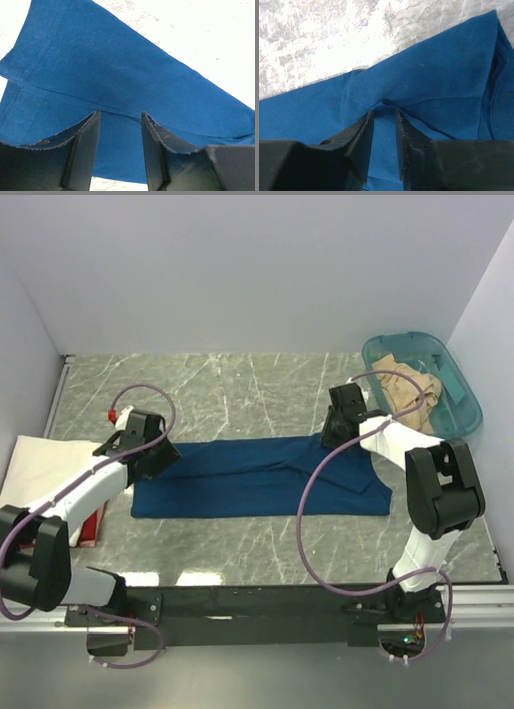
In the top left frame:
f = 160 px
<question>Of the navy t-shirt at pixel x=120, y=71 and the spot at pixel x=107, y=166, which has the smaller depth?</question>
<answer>The navy t-shirt at pixel x=120, y=71</answer>
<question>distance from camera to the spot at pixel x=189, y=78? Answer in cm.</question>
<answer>25.3 centimeters</answer>
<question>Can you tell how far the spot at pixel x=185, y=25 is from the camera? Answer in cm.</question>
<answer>22.8 centimeters</answer>
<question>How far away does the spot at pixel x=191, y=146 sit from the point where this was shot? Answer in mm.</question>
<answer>71 millimeters</answer>
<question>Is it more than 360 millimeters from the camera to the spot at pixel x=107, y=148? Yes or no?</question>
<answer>No</answer>
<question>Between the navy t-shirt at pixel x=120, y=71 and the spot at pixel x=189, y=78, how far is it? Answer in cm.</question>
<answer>12.1 centimeters</answer>
